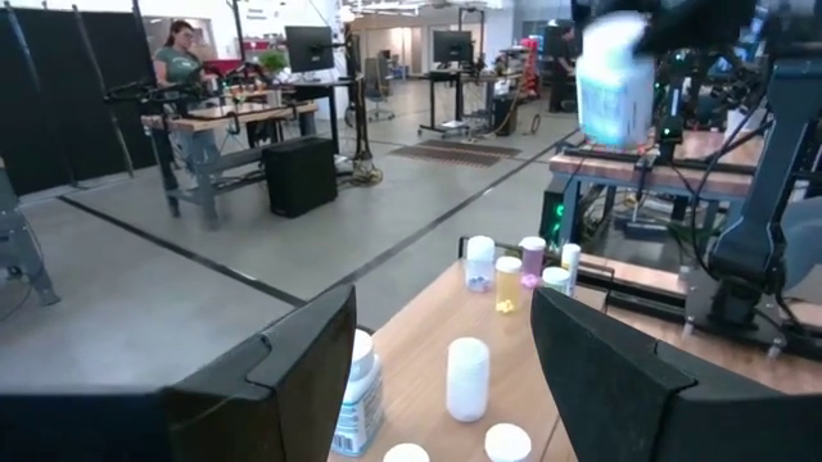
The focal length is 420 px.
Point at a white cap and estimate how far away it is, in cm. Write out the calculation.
Location: (506, 438)
Endpoints: (484, 442), (531, 442)
Size in pixels = 531 - 484 = 47 px
Physical size ≈ 2.7 cm
Distance = focal length * physical size / size in pixels = 420 * 2.7 / 47 = 24.1 cm
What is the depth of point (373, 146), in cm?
566.1
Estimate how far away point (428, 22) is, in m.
5.507
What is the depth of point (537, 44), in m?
5.634
